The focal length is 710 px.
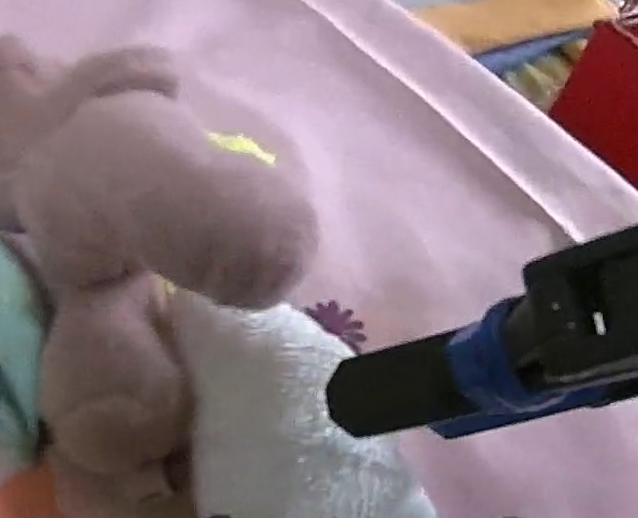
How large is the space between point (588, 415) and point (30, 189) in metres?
0.20

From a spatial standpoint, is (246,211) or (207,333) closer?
(246,211)

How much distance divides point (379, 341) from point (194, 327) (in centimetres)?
8.5

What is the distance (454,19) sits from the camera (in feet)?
1.90

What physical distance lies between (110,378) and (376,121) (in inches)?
7.56

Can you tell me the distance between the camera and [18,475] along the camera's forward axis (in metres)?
0.19

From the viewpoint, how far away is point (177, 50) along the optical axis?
0.33m

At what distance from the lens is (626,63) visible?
0.43 metres

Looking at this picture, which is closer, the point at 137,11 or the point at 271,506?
the point at 271,506

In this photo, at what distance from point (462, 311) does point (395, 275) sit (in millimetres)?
28

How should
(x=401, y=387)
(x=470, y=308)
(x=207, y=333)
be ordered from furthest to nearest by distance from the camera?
(x=470, y=308)
(x=207, y=333)
(x=401, y=387)

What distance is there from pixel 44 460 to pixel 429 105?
23.7 centimetres

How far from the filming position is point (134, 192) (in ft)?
0.53

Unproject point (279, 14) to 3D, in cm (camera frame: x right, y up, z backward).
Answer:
(-2.2, 13.1, -36.5)

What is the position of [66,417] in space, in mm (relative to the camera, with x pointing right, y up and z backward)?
(-66, -39, -171)

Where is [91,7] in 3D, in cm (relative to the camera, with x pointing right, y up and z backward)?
(-12.0, 13.6, -34.7)

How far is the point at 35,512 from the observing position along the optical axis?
18.7cm

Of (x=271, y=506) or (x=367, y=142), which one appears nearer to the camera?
(x=271, y=506)

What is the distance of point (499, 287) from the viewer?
0.896 feet

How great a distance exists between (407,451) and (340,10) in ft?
0.83

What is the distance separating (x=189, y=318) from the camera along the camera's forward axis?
0.18 m

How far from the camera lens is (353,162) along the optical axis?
0.30 meters

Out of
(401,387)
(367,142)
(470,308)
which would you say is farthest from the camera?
(367,142)
